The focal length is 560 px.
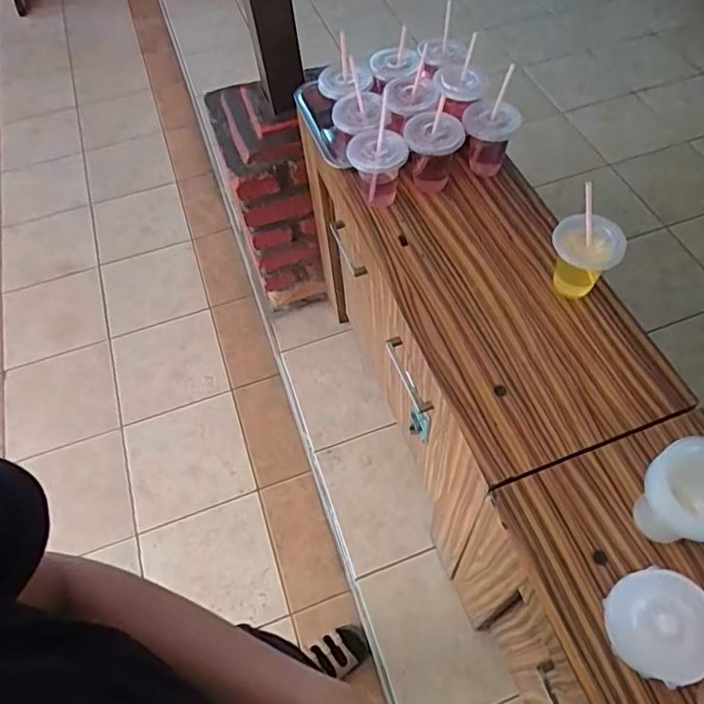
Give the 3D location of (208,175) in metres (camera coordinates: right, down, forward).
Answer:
(-0.478, -0.595, 1.887)

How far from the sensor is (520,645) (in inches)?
35.13

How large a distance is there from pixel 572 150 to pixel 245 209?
1107mm

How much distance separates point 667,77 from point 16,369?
7.355 ft

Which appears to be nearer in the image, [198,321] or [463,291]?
[463,291]

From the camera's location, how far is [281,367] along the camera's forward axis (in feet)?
4.718

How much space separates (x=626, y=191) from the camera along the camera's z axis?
1.646 m

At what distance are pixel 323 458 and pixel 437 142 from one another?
767mm

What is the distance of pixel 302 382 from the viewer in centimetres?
140.5

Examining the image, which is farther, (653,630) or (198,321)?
(198,321)

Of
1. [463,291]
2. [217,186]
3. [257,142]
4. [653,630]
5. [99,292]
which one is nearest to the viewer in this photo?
[653,630]

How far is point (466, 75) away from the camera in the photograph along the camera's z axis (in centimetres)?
87.0

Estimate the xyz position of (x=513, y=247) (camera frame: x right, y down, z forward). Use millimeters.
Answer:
(245, -159, 828)

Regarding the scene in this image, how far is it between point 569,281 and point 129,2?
6.632 feet

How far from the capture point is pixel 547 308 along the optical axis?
2.521 ft

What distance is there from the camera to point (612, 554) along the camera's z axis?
59.7 centimetres

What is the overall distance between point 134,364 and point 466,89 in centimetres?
111.1

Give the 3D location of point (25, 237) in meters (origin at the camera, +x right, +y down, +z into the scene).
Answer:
(-0.983, -0.348, 1.730)

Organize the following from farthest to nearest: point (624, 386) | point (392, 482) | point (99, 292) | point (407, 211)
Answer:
point (99, 292)
point (392, 482)
point (407, 211)
point (624, 386)

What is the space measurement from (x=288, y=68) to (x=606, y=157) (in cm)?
107.4

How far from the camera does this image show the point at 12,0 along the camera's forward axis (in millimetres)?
2133

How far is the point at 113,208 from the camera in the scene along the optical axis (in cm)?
176.2

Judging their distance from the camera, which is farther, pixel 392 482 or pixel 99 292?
pixel 99 292
